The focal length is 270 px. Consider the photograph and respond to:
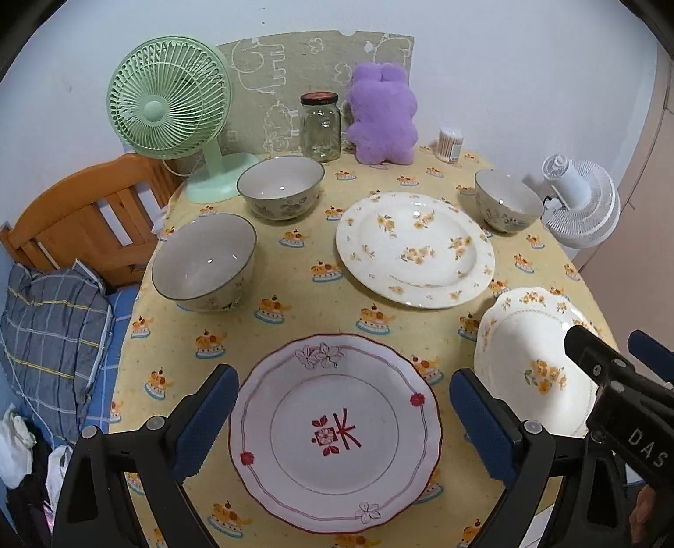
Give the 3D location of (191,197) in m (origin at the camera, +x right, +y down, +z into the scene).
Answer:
(-0.281, -0.152, 0.453)

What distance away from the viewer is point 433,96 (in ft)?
1.63

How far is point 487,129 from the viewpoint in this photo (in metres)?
0.56

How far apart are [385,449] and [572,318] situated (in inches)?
11.03

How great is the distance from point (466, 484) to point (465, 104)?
0.72 m

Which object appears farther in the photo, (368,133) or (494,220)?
(368,133)

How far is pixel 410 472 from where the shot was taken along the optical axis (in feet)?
0.55

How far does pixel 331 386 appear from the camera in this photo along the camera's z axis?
23.4 cm

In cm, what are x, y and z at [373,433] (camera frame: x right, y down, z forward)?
(3.2, 14.1, 20.7)

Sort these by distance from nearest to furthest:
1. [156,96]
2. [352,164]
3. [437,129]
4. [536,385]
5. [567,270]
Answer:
[536,385] < [156,96] < [567,270] < [352,164] < [437,129]

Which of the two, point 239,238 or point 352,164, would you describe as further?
point 352,164

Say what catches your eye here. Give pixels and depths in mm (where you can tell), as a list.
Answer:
- green fan (169, 99): 253 mm
- cotton-swab tub (450, 145): 504 mm
- wooden chair (81, 213)
- purple plush toy (381, 112): 439 mm
- larger yellow-flower plate (416, 248): 352 mm
- red-patterned plate (335, 432): 208 mm

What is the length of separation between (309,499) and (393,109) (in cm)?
58.1

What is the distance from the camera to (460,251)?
0.34 metres

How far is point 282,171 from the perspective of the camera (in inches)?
15.76

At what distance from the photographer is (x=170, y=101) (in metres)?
0.26

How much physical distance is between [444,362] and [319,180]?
0.27 meters

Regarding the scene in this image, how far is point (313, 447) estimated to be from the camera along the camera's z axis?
0.20 m
